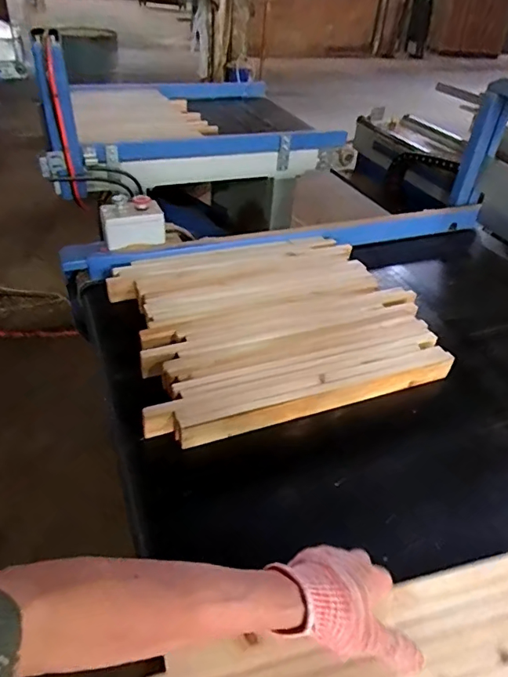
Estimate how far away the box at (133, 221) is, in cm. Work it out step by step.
Endpoints: (101, 224), (165, 224)
Physical span ≈ 14.2 cm
Span in the image = 165 − 101 = 64 px
Focal length ≈ 480 px
Distance = focal length × physical span ÷ span in the image = 480 × 14.2 ÷ 64 = 106.5 cm
